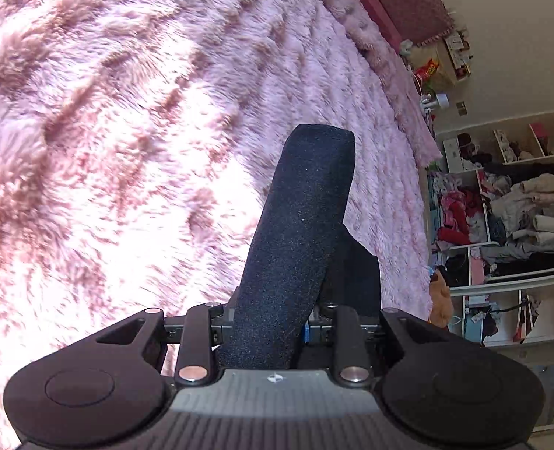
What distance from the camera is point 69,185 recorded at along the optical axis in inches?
5.26

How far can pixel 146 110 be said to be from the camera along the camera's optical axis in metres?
0.18

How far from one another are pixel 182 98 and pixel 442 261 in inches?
87.43

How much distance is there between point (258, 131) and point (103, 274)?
0.20 metres

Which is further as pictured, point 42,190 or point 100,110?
point 100,110

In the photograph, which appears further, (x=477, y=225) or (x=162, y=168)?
(x=477, y=225)

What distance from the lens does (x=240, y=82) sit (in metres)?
0.26

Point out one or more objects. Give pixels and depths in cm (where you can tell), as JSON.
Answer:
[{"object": "pants", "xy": [299, 228]}, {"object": "fluffy pink fur bedspread", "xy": [126, 148], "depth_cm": 16.7}]

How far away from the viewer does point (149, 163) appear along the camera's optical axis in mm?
179

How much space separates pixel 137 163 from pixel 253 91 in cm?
15.6

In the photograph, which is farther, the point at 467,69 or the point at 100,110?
the point at 467,69

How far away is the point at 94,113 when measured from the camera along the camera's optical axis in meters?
0.15

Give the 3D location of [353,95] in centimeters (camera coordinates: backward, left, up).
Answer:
(-48.8, -15.2, 25.6)

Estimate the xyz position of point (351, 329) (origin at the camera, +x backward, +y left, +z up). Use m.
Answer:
(-0.084, -0.025, -0.034)

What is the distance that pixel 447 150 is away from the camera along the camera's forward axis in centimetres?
224.1

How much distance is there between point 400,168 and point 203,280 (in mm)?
620

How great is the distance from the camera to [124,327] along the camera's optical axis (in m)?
0.08

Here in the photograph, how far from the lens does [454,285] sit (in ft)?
5.77
